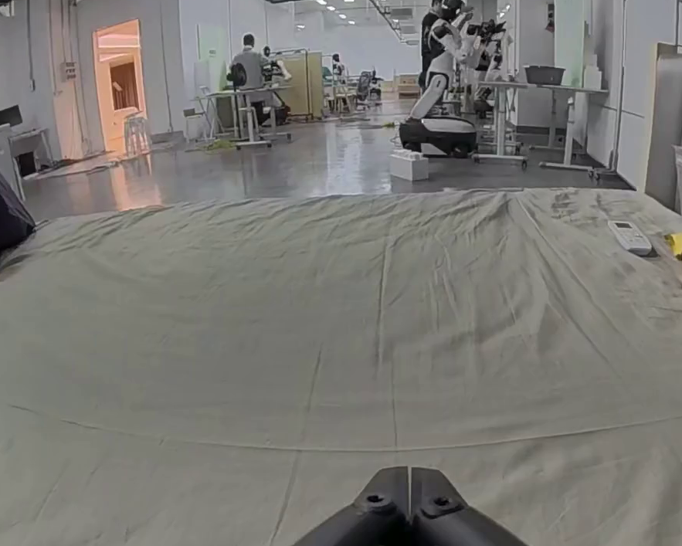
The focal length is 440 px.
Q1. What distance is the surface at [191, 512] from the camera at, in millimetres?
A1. 279 mm

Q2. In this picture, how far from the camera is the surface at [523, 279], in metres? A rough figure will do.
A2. 0.55 m

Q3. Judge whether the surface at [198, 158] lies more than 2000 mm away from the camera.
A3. Yes

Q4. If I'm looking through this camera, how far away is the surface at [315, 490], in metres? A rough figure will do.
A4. 0.29 m

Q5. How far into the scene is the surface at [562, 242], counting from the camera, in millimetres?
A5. 655 mm

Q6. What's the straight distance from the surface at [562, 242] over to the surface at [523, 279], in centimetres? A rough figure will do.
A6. 16 cm

